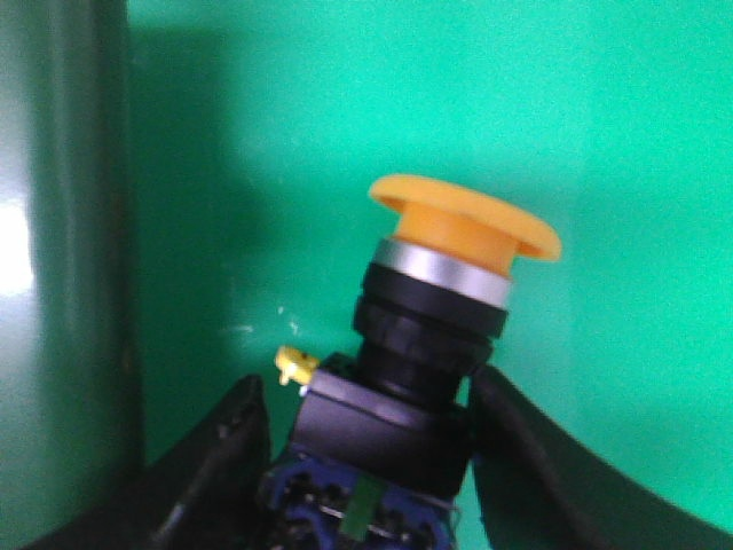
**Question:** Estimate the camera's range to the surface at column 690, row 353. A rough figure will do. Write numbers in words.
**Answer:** One hundred sixty-three millimetres

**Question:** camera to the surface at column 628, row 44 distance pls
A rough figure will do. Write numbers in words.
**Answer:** One hundred fifty-nine millimetres

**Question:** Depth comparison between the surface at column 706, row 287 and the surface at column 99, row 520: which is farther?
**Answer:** The surface at column 706, row 287

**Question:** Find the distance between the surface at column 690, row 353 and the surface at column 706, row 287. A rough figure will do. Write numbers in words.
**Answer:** Twenty millimetres

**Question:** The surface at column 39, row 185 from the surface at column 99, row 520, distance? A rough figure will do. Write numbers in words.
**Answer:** Forty-six millimetres

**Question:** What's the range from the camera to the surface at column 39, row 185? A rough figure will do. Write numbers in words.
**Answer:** Eighty millimetres

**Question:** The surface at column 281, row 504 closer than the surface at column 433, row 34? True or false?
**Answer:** True

